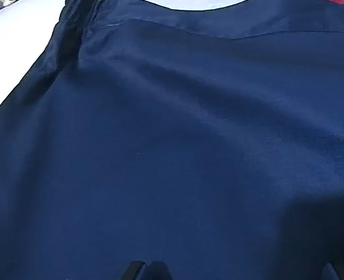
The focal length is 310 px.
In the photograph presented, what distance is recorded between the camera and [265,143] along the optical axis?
0.427ft

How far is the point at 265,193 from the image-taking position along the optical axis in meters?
0.12

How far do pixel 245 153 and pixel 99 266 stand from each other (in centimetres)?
7.7

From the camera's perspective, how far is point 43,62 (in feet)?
0.70

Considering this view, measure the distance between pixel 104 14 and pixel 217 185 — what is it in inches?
7.17

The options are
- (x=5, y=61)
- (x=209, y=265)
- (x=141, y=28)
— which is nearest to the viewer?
(x=209, y=265)

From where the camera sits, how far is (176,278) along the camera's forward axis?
10.4cm

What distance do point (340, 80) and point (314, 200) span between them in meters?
0.07

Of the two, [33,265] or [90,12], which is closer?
[33,265]

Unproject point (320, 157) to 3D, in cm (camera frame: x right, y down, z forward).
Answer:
(6.0, 0.6, 11.8)

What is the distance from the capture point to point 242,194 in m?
0.12

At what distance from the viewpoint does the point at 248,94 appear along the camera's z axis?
0.14 meters

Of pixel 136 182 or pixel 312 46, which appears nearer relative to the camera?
pixel 136 182

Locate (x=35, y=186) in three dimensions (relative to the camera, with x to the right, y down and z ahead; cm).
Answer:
(-7.0, 2.1, 14.8)

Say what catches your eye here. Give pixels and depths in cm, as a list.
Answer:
- large navy blue garment [253,136]: 13.4 cm

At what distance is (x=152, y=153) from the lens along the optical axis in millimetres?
143

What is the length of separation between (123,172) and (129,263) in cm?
4.8

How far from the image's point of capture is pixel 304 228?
103 millimetres
